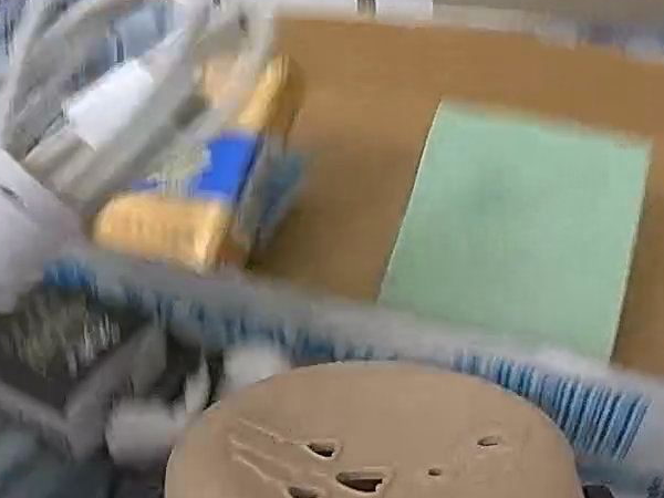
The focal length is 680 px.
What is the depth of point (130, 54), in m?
0.40
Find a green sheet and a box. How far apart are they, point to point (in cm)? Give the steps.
Green sheet: at (518, 234), depth ≈ 19.6 cm
Box: at (376, 84), depth ≈ 32.6 cm
Gap in the image plane ≈ 9.9 cm
Depth gap = 32.6 − 19.6 = 13.0 cm
Straight-line distance = √(gap in the image plane² + depth gap²) = √(9.9² + 13.0²) = 16.3 cm
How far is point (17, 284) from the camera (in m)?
0.10
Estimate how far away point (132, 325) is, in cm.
19.7
